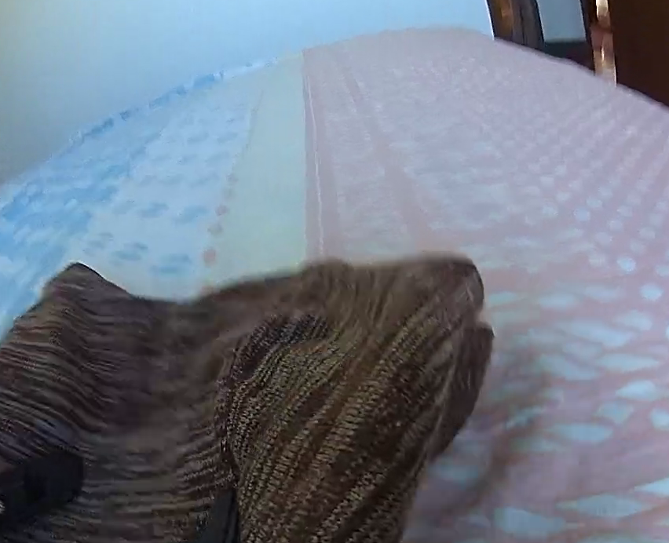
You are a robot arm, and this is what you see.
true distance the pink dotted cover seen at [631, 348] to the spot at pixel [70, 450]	8 inches
